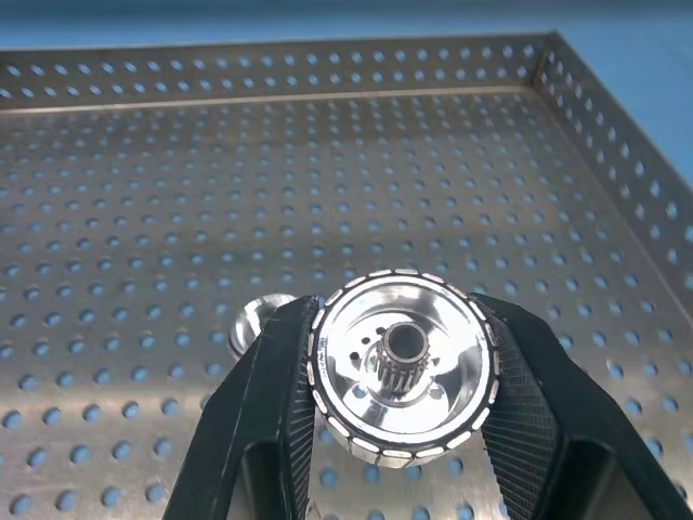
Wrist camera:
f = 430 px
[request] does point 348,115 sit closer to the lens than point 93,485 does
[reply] no
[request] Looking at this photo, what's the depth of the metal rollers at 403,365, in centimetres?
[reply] 7.6 centimeters
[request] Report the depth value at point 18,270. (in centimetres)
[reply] 21.9 centimeters
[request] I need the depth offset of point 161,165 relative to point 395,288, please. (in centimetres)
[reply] 18.4 centimeters
